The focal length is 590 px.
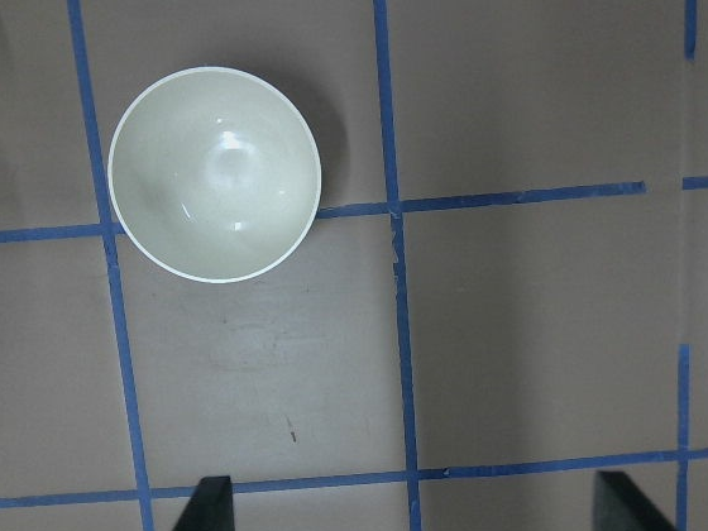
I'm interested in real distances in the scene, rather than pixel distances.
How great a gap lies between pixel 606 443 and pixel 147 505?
1.362ft

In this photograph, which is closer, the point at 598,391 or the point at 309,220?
the point at 309,220

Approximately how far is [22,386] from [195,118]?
11.08 inches

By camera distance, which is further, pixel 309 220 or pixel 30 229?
pixel 30 229

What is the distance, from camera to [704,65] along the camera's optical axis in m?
0.465

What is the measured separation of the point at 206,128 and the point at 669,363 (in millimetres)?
437

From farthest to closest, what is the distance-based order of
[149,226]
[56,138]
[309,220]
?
[56,138] > [149,226] > [309,220]

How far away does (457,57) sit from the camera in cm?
46.8

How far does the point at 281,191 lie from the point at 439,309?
16.6 centimetres

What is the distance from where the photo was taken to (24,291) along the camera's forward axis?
0.502 metres

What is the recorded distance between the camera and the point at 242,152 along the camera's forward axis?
48.1cm

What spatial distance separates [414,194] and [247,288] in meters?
0.162

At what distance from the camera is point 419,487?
52.3cm

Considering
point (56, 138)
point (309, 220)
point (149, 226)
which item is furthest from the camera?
point (56, 138)

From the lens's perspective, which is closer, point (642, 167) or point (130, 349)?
point (642, 167)

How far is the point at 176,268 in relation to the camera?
43.6 cm

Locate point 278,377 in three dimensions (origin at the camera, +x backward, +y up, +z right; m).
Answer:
(-0.511, -0.098, -0.065)

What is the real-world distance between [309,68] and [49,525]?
46.6cm

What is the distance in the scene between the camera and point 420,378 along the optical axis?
50.8 centimetres

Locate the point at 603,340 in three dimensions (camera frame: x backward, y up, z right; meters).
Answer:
(-0.500, -0.065, 0.215)

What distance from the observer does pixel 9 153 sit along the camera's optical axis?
1.593ft

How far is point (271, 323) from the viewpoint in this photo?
0.504 m

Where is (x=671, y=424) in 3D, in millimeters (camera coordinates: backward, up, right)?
(-510, -140, 281)
